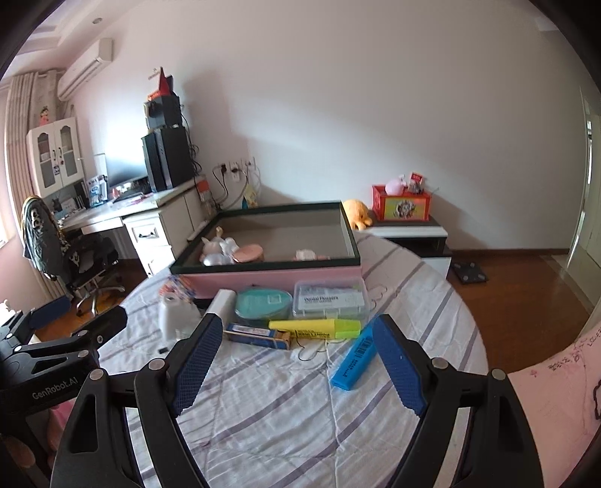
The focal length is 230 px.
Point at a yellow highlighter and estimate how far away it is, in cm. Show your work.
Location: (316, 327)
Opposite edges: (269, 329), (362, 329)
Apparent size = 362 − 269 = 93 px
Actual size ≈ 10.3 cm
Distance = focal length × actual size ÷ apparent size = 230 × 10.3 ÷ 93 = 25.5 cm
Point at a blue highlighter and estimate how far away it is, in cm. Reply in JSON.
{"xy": [357, 357], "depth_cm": 21.1}
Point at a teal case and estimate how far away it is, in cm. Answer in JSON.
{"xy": [263, 302], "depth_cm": 27.9}
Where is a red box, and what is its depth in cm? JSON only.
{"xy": [402, 210], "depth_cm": 120.8}
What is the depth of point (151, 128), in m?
1.002
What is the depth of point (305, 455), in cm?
13.8
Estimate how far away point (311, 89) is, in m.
1.103
